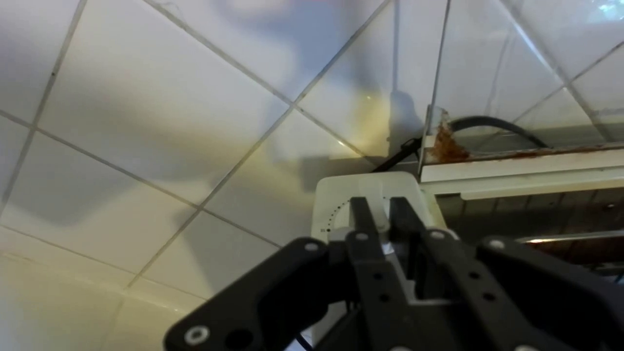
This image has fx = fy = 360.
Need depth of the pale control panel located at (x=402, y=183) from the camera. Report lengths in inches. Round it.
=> approx. 8 in
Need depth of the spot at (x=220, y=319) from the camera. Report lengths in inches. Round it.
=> approx. 3 in
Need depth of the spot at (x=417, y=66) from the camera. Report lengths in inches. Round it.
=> approx. 8 in
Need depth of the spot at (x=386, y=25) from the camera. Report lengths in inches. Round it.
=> approx. 7 in
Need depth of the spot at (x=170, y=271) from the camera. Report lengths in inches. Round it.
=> approx. 13 in
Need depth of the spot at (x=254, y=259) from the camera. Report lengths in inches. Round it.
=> approx. 12 in
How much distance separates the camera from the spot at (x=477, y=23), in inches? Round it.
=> approx. 7 in
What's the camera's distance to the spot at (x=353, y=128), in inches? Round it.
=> approx. 9 in
